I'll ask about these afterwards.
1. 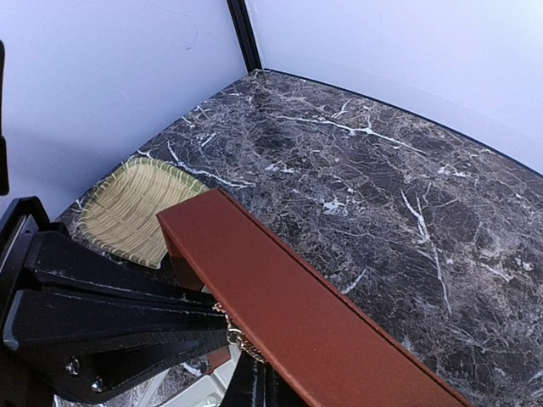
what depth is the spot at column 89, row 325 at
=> 2.7 inches
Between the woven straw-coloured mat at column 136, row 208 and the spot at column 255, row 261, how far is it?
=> 15.4 inches
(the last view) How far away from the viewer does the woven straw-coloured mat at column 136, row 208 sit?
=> 16.8 inches
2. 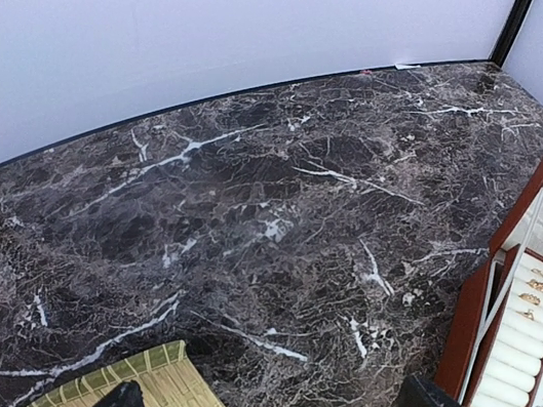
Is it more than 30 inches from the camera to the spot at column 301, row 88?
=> nope
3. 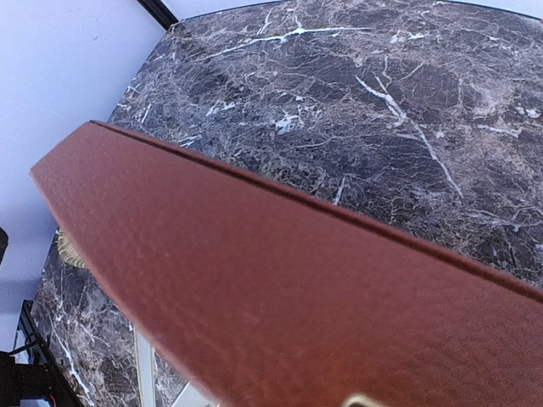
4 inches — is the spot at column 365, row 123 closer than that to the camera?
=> nope
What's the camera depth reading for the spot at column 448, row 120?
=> 8.9 inches
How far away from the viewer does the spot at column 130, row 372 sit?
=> 3.0 inches
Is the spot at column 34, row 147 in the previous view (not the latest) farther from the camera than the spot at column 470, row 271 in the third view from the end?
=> yep
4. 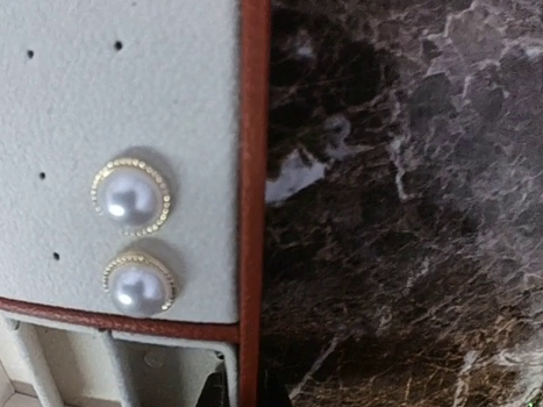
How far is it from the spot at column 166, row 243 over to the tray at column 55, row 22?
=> 1.4 inches
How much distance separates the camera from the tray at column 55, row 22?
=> 1.7 inches
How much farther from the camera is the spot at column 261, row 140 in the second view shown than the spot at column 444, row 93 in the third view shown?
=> 8.9 inches
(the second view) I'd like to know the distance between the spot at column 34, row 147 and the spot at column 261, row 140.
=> 13.7 inches
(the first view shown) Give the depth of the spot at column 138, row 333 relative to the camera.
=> 3.0 inches
